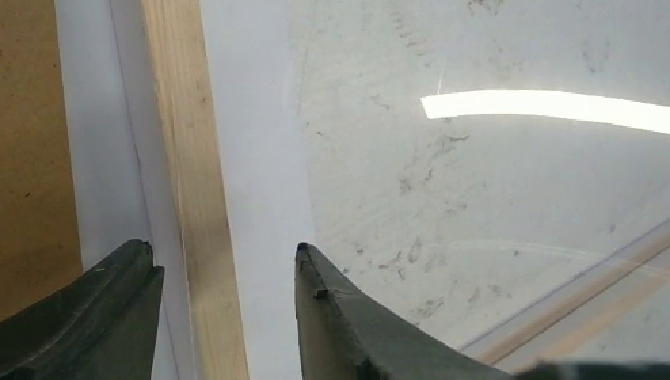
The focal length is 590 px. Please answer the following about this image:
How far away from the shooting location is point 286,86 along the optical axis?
0.19 meters

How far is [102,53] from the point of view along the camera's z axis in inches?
5.70

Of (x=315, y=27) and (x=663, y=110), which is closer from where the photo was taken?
(x=315, y=27)

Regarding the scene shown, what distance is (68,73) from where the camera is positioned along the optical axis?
140 millimetres

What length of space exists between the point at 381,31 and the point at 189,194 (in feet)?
0.32

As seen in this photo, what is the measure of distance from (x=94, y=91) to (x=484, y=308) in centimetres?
21.8

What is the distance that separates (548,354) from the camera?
339 millimetres

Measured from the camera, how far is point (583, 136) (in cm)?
31.7

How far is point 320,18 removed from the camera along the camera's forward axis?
0.19m

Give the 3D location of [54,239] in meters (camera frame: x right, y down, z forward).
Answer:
(-0.075, 0.013, 0.147)

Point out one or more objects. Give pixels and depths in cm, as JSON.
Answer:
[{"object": "pane", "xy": [541, 59], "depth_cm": 27.6}]

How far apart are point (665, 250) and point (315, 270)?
35.7cm

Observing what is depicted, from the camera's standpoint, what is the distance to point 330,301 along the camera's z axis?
0.10 m

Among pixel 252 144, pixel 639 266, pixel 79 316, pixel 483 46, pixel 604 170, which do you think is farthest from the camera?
pixel 639 266

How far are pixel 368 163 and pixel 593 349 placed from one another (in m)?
0.25

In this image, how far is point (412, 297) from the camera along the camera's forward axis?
0.849 feet

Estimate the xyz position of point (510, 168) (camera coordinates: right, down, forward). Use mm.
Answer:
(78, -10, 282)

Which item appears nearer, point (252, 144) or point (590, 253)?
point (252, 144)
